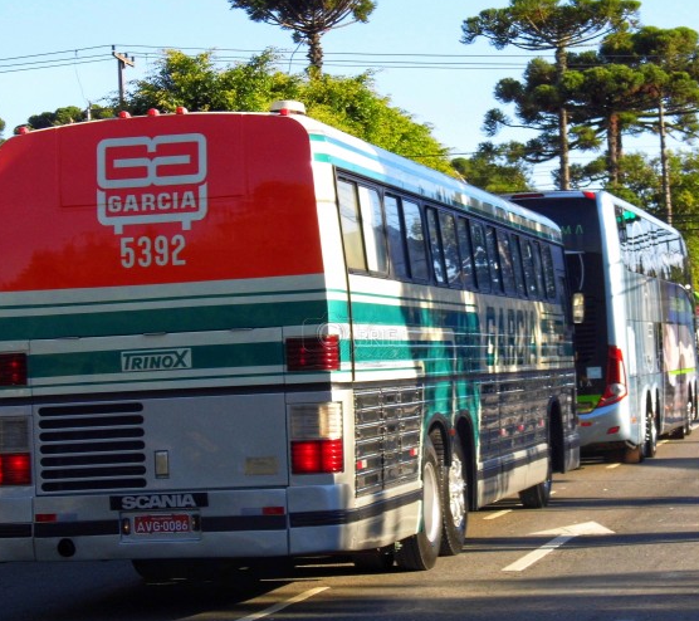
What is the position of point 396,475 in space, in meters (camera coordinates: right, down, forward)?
(0.36, 1.25, 10.77)

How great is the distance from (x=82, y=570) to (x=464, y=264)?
487cm

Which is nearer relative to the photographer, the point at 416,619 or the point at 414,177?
the point at 416,619

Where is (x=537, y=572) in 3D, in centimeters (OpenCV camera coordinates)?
(154, 214, 1164)

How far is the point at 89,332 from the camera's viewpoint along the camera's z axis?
32.8 ft

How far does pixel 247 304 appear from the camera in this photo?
9.78 meters

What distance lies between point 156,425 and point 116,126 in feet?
7.03

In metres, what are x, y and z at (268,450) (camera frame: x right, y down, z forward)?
(-0.55, 0.95, 9.68)

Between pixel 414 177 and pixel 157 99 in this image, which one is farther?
pixel 157 99

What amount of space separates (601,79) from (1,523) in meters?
43.1

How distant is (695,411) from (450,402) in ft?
66.9

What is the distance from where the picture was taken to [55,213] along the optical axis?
10.2 meters

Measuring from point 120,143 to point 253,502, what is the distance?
2.70m

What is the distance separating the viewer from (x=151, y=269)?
9.96m

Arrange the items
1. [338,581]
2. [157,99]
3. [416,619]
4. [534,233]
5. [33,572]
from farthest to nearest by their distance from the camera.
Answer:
[157,99] > [534,233] > [33,572] > [338,581] > [416,619]

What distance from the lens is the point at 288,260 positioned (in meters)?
9.73

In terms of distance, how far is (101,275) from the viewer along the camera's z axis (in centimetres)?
1002

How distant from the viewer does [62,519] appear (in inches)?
391

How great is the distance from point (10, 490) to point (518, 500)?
933 centimetres

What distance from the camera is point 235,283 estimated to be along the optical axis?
32.2 ft

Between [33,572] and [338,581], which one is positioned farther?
[33,572]

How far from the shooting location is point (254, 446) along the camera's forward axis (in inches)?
382

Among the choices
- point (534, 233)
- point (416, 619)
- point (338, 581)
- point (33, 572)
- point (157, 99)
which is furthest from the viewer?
point (157, 99)
